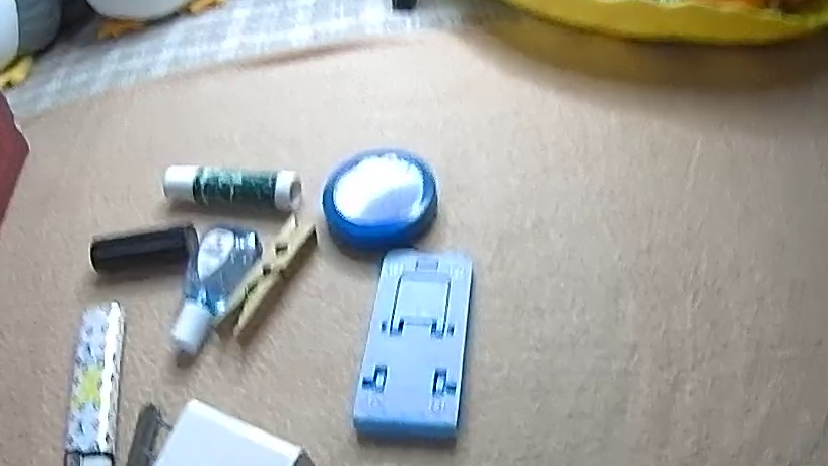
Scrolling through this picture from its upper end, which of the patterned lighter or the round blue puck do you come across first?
the round blue puck
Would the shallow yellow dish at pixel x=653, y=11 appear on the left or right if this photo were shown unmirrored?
right
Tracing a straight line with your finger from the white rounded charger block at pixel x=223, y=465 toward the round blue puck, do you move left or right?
right
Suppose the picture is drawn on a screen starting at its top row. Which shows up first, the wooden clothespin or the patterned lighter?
the wooden clothespin
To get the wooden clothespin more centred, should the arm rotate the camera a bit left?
yes
